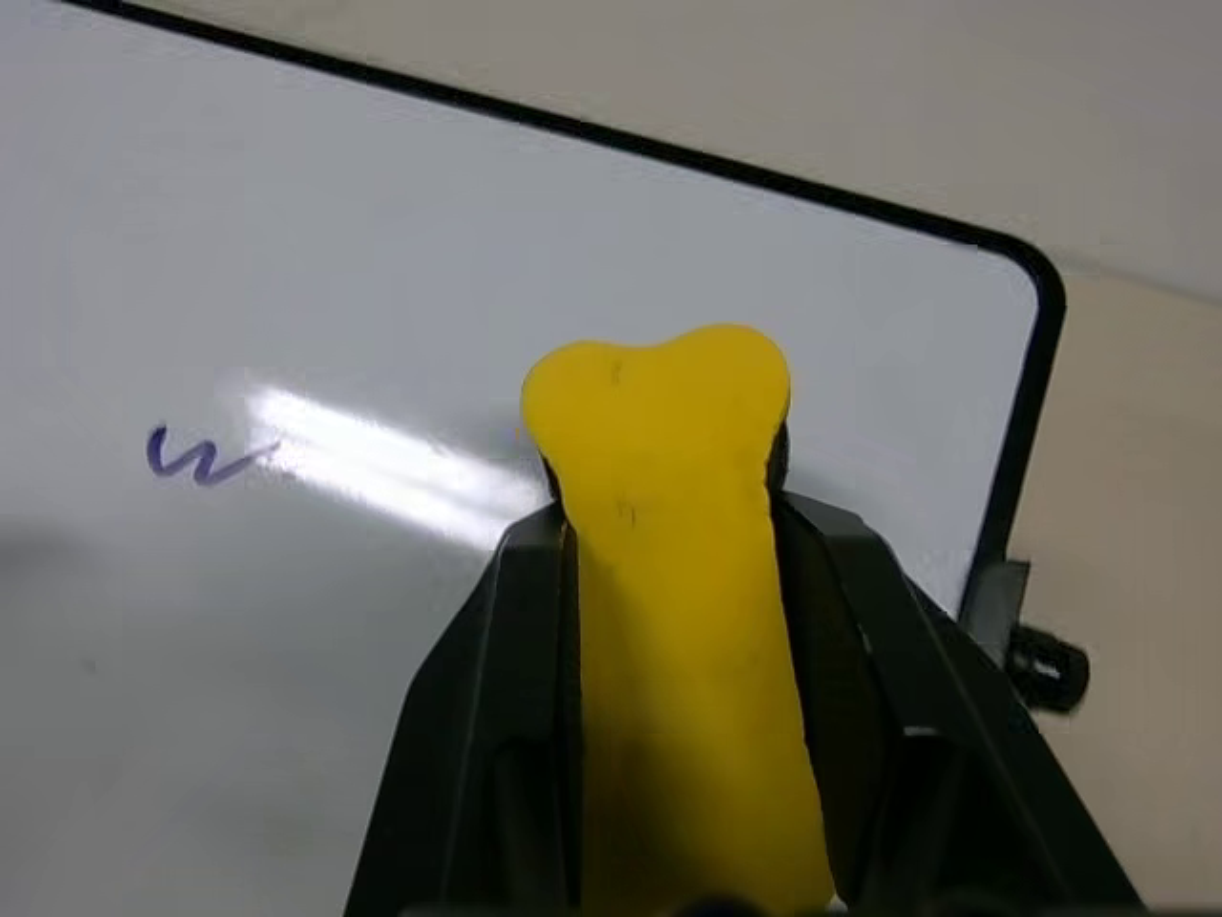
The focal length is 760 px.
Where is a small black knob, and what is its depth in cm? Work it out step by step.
Location: (1051, 669)
Edge pixels: (1006, 660), (1087, 683)
Apparent size = √((1087 − 1006)² + (683 − 660)²) = 84 px
Actual size ≈ 1.2 cm
Distance = focal length × actual size / apparent size = 760 × 1.2 / 84 = 10.9 cm
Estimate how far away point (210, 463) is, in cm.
13.3
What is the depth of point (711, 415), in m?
0.100
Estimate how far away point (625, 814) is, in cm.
8.4
